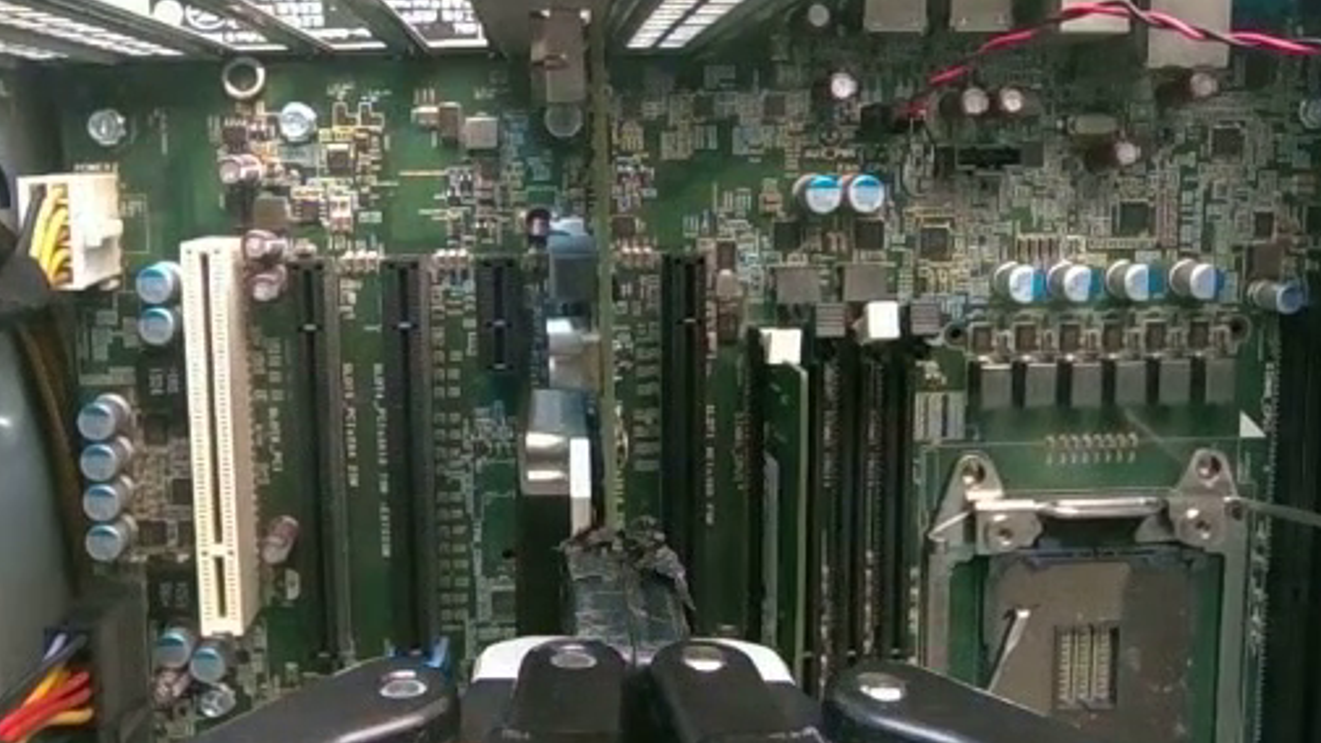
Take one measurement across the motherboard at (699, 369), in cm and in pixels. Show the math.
Physical span: about 27.4 cm
Edge pixels: (79, 344), (1274, 393)
Span in the image = sqrt((1274 - 79)^2 + (393 - 344)^2) = 1196 px
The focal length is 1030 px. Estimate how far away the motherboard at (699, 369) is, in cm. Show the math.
Depth = focal length * physical span / span in the image = 1030 * 27.4 / 1196 = 23.6 cm
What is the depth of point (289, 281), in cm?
22.4
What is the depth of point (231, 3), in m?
0.157
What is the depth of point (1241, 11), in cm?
22.6
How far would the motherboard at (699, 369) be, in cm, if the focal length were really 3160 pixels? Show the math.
Depth = focal length * physical span / span in the image = 3160 * 27.4 / 1196 = 72.4 cm
